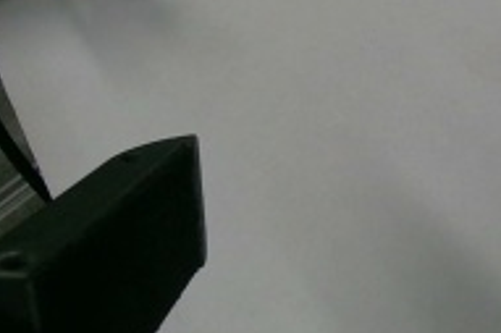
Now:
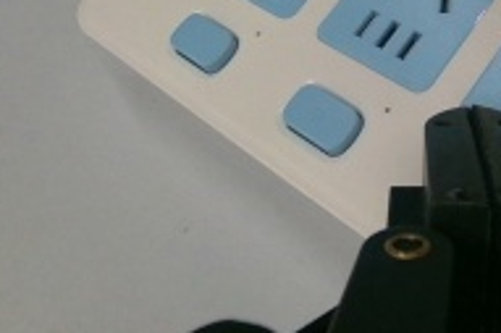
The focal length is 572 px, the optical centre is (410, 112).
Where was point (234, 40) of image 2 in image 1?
out of view
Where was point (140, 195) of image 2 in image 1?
out of view
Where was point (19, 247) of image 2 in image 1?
out of view
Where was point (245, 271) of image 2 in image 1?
out of view
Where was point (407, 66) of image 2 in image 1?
out of view
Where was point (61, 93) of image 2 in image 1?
out of view
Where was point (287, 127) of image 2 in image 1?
out of view
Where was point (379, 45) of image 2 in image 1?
out of view
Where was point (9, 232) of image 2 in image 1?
out of view
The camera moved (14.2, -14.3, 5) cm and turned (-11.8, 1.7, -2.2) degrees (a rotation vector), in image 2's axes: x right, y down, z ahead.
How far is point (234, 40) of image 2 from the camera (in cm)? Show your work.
In image 1: out of view, so can't triangulate
Estimated depth ≈ 14.2 cm
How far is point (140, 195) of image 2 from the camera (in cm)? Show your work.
In image 1: out of view, so can't triangulate
Estimated depth ≈ 16.5 cm
